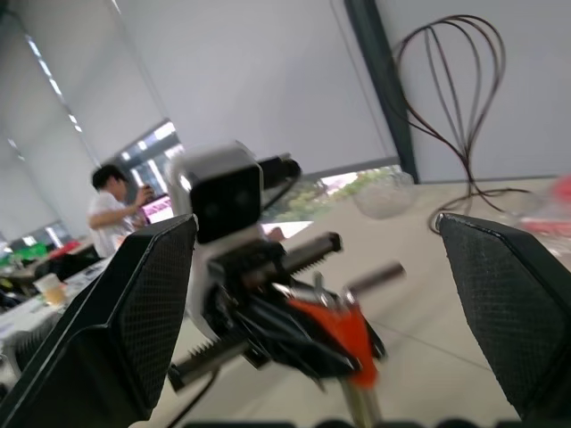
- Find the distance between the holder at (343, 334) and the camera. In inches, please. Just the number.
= 4.7
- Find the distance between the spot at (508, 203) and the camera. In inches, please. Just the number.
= 20.5
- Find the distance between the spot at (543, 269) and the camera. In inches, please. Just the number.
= 2.6
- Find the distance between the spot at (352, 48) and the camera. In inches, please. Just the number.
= 38.2
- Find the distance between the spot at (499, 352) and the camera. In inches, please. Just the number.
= 3.0
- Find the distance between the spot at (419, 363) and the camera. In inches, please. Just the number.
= 12.6
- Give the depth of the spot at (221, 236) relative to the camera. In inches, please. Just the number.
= 7.7
